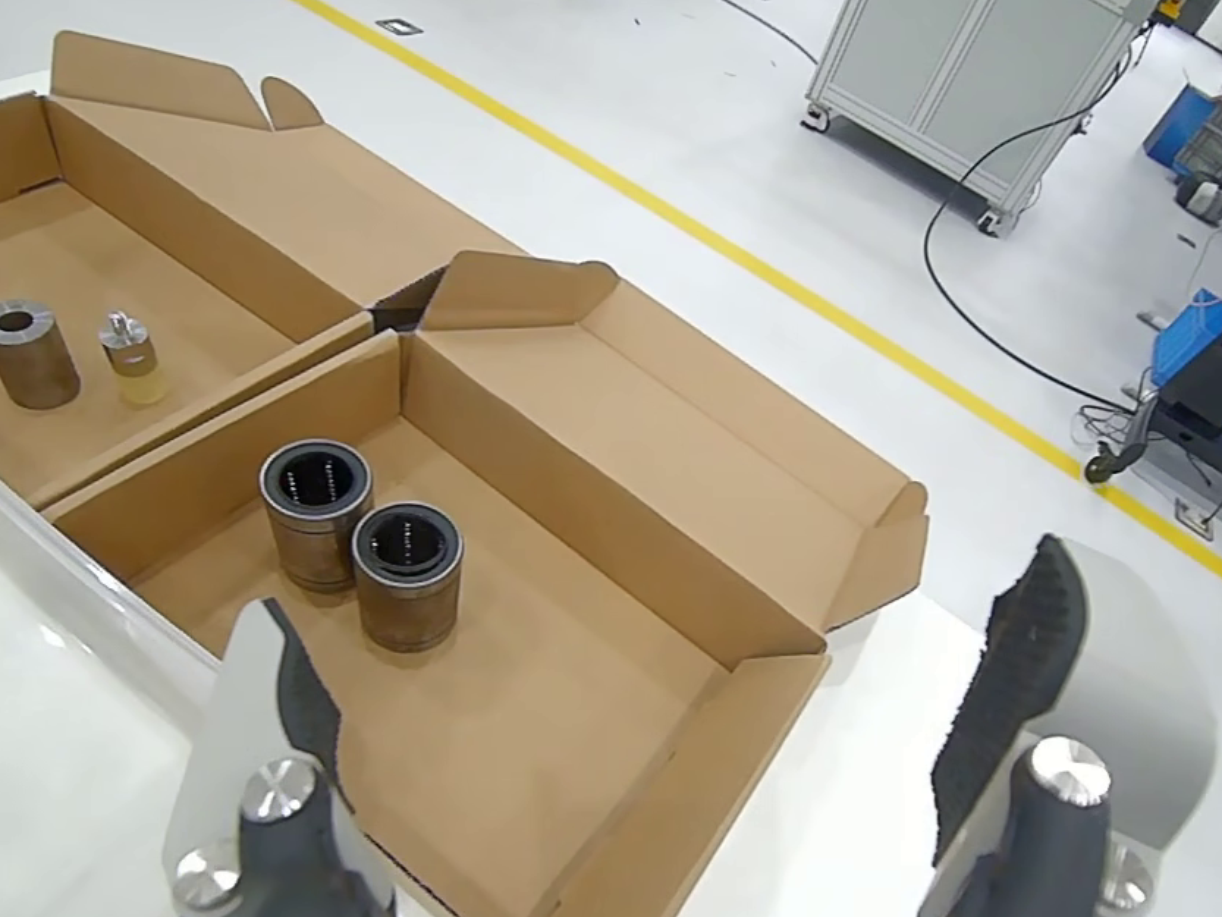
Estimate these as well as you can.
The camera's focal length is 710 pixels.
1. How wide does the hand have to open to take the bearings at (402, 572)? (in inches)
1.9
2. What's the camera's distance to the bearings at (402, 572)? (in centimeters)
34.0
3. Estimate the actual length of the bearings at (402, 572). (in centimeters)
8.2
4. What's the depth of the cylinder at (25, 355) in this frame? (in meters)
0.373
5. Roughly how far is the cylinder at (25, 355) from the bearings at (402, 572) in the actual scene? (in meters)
0.263
